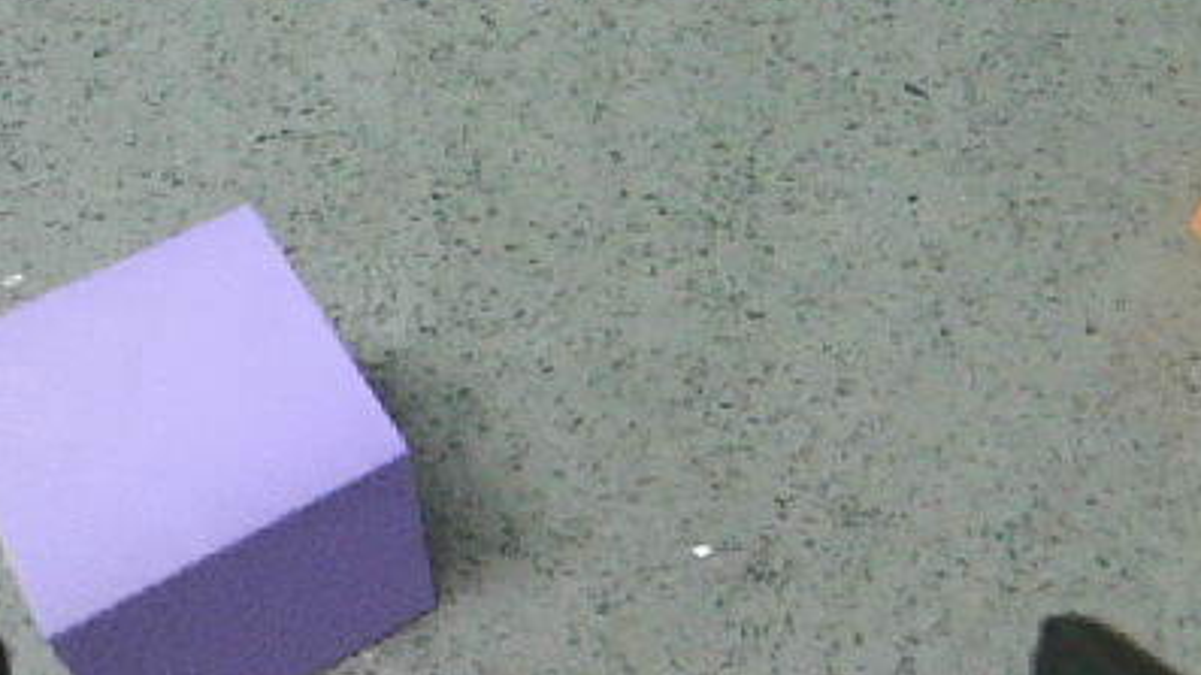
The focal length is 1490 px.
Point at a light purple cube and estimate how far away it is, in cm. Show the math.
Location: (183, 455)
Edges: (13, 570), (378, 399)
Size in pixels = √((378 - 13)² + (570 - 399)²) = 403 px
Physical size ≈ 6.1 cm
Distance = focal length × physical size / size in pixels = 1490 × 6.1 / 403 = 22.6 cm
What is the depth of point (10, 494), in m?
0.23
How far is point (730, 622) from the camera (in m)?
0.28
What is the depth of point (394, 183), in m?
0.34
